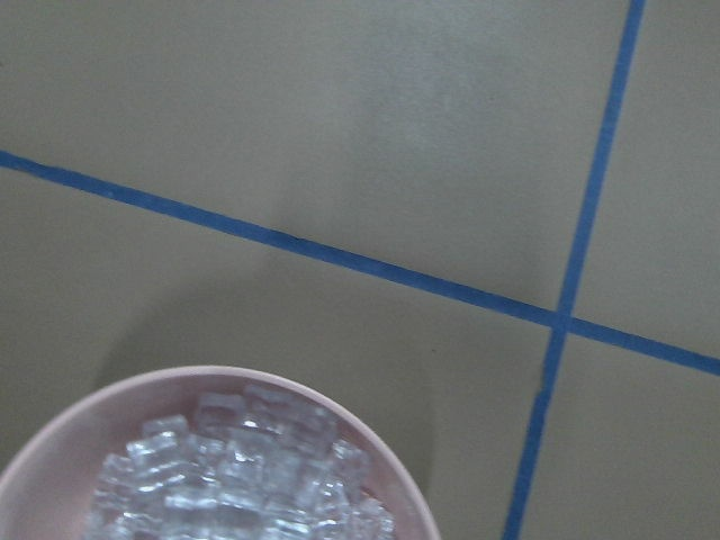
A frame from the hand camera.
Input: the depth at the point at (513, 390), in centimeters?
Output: Roughly 32.0 cm.
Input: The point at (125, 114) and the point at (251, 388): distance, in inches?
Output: Roughly 7.8 in.
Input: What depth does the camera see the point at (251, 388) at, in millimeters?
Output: Roughly 255 mm.
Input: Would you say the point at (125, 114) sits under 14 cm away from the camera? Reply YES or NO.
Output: NO.
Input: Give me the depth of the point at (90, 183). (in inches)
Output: Roughly 12.8 in.
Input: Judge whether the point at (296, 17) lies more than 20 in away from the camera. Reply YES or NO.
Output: NO.
